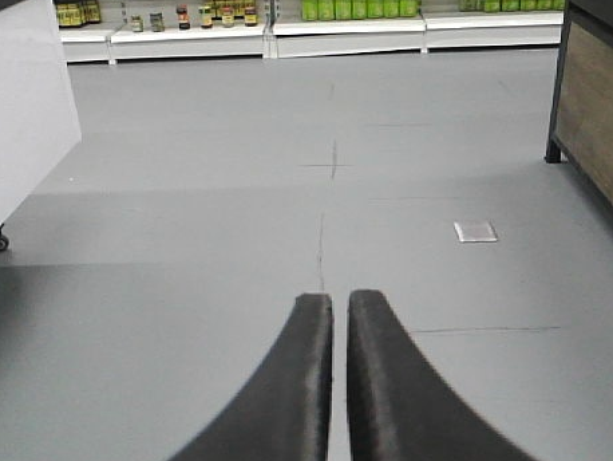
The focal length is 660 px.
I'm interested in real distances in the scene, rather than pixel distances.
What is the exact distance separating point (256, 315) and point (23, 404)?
0.548m

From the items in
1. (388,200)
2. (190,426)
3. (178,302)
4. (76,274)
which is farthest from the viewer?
(388,200)

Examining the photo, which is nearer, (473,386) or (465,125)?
(473,386)

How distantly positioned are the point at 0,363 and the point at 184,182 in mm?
984

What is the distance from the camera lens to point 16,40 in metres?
1.564

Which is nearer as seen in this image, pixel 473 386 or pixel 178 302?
pixel 473 386

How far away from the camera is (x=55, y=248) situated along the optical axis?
6.791 feet

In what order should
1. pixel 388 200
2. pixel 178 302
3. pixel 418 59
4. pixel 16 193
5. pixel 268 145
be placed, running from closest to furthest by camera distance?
pixel 16 193, pixel 178 302, pixel 388 200, pixel 268 145, pixel 418 59

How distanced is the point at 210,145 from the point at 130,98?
831mm

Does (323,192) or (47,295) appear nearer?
(47,295)

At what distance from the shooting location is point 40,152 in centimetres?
170.5

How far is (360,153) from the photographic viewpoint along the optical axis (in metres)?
2.583

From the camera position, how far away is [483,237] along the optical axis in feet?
6.493

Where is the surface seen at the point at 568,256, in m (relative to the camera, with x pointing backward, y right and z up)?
(-1.861, 0.737, -0.074)

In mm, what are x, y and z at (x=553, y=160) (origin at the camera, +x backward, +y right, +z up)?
(-2411, 911, 259)

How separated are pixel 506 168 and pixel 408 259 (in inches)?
28.96

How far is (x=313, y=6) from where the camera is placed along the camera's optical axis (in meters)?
3.901

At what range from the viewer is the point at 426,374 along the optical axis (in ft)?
0.291

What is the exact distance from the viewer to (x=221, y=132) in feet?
9.395

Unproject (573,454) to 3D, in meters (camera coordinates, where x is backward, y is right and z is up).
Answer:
(-1.274, 0.502, -0.420)

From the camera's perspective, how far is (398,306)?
5.625 feet

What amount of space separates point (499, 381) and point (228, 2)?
3.090 meters

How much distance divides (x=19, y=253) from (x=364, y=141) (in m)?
1.339
